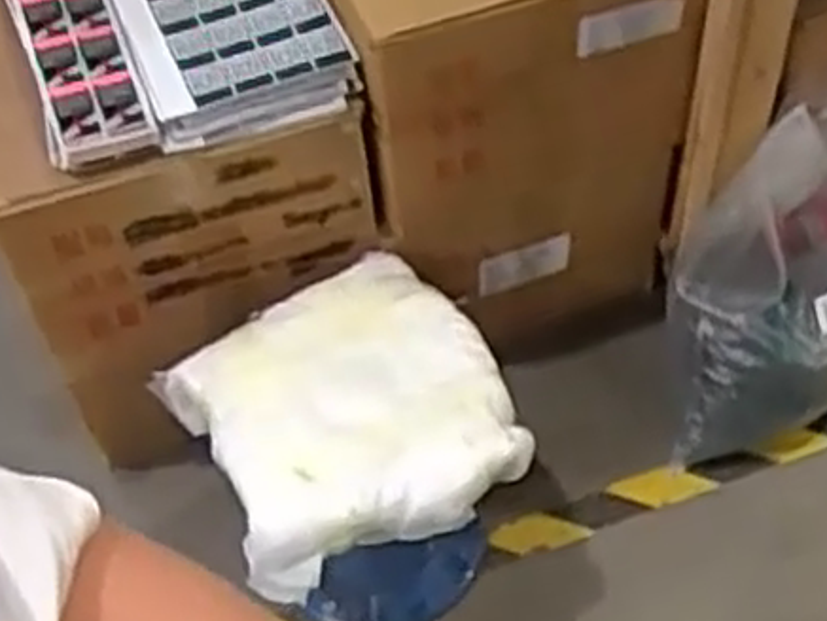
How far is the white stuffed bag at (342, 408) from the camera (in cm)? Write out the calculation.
Endpoints: (229, 485), (494, 355)
Real size ≈ 27.2 cm
Apparent size = √((494 − 229)² + (485 − 355)²) = 295 px
Focal length ≈ 1320 px
Distance from the camera = focal length × real size ÷ apparent size = 1320 × 27.2 ÷ 295 = 121.7 cm
